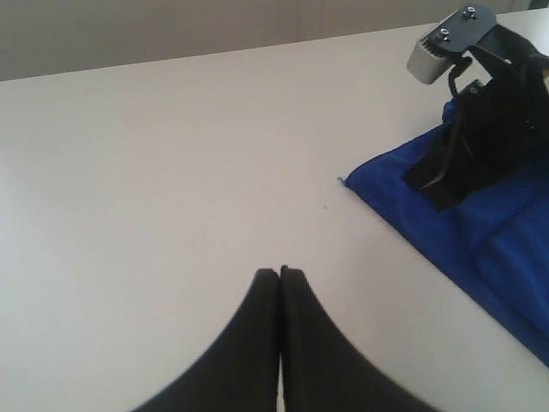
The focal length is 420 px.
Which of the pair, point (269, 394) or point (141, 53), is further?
point (141, 53)

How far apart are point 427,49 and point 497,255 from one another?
188 mm

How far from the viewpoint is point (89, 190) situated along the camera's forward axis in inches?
17.59

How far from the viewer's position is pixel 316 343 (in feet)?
0.26

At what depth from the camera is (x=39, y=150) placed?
0.50 meters

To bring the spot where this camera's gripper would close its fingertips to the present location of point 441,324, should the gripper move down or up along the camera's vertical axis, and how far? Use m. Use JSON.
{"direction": "down", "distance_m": 0.073}

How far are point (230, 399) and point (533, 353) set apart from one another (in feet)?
1.07

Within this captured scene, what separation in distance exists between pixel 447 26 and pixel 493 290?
20.8 cm

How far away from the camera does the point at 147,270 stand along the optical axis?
1.218 ft

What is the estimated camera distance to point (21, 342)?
32.7 centimetres

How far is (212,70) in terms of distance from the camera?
0.62 metres

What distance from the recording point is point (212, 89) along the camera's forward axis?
1.918 ft

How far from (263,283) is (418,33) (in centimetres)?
68.0

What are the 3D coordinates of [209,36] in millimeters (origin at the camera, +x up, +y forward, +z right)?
(333, 940, -141)

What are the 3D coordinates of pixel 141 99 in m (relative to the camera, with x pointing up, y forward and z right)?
(0.119, 0.575, -0.179)

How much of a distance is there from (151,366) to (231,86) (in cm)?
39.1

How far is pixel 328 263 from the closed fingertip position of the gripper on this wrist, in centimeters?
25.7

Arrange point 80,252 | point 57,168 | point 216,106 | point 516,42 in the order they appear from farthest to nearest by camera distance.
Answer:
point 216,106 → point 57,168 → point 80,252 → point 516,42

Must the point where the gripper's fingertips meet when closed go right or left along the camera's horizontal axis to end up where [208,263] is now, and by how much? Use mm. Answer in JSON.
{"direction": "left", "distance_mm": 59}

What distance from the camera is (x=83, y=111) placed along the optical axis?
22.02 inches

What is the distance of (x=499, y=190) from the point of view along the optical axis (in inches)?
16.54

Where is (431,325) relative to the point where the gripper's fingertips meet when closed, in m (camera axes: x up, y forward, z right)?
(-0.074, 0.207, 0.119)

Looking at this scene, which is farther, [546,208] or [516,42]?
[546,208]

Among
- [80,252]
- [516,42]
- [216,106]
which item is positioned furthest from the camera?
[216,106]

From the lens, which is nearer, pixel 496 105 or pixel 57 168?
pixel 496 105

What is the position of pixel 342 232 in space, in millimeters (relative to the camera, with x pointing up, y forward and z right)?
(-42, 394, 65)

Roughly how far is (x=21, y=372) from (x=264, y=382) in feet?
1.05
